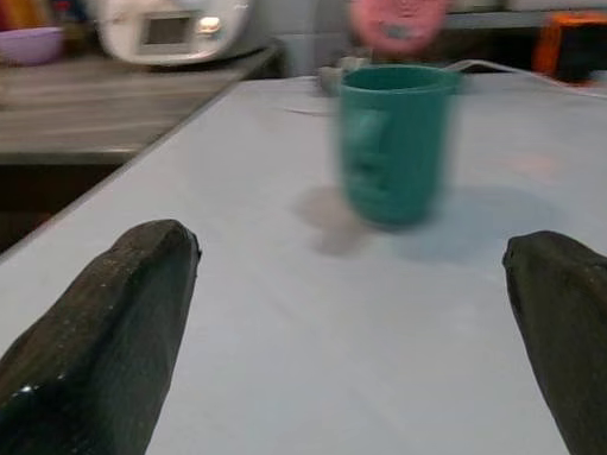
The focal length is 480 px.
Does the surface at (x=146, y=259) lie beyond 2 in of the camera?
Yes.
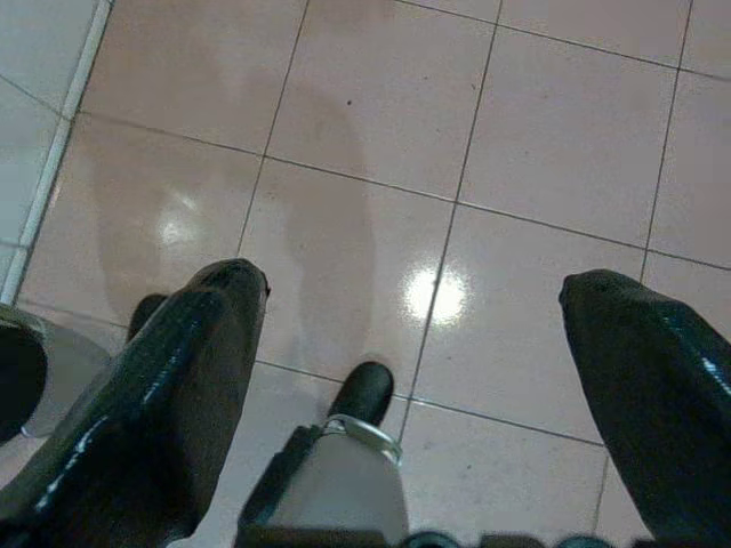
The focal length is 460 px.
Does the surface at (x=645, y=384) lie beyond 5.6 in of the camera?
No.
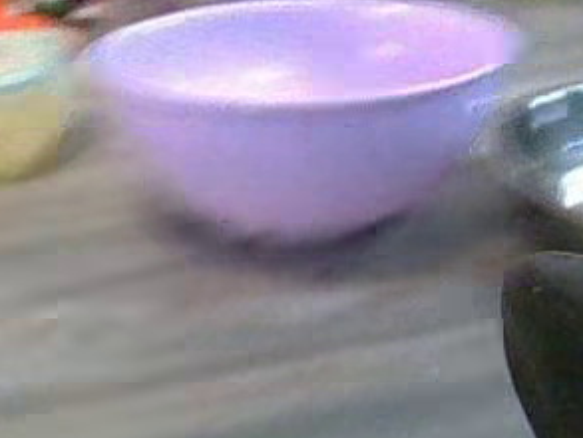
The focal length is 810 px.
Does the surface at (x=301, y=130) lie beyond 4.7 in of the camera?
Yes.
